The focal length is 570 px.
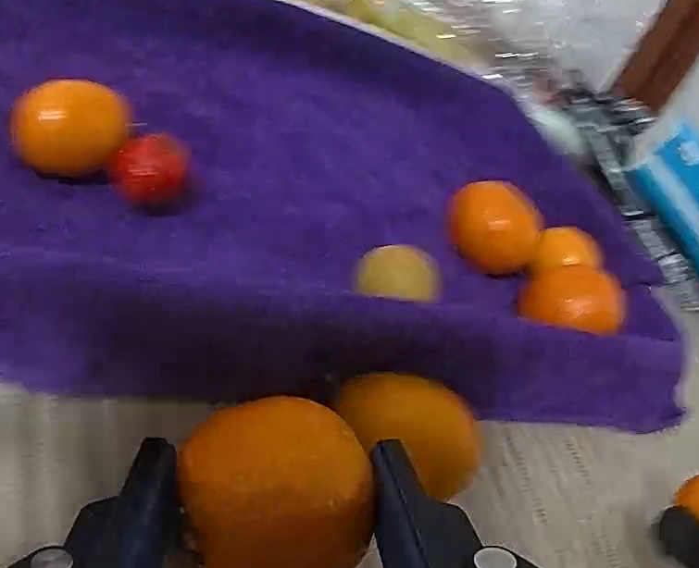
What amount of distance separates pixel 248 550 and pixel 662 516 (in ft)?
0.51

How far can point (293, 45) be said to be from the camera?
28.3 centimetres

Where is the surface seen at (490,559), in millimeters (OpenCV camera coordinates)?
(23, 42, 79)

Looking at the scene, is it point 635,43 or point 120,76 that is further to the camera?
point 635,43

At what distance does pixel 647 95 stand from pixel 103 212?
2.335ft

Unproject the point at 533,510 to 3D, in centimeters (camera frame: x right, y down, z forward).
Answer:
(6.4, 7.5, 17.5)

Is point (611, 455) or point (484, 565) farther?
point (611, 455)

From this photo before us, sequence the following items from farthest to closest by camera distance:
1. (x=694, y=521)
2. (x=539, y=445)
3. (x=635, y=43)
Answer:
(x=635, y=43) > (x=539, y=445) > (x=694, y=521)

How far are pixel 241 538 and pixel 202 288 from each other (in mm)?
56

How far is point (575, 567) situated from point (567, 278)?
105 millimetres

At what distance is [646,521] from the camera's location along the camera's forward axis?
0.20m

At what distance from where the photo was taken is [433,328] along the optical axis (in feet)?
0.50

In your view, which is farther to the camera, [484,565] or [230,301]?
[230,301]

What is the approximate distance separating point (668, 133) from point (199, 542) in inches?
17.08

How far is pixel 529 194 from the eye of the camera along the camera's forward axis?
0.31 m

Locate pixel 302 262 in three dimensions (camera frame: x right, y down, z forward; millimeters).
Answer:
(-16, -7, 192)

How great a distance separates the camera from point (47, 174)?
0.517 feet

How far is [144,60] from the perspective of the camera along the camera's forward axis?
0.23 m

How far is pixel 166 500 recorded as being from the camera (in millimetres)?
93

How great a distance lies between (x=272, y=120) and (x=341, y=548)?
19.6 centimetres

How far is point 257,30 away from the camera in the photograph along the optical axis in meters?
0.27

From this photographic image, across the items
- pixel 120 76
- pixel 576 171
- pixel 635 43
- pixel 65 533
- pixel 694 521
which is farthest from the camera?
pixel 635 43

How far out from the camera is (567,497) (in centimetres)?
18.7
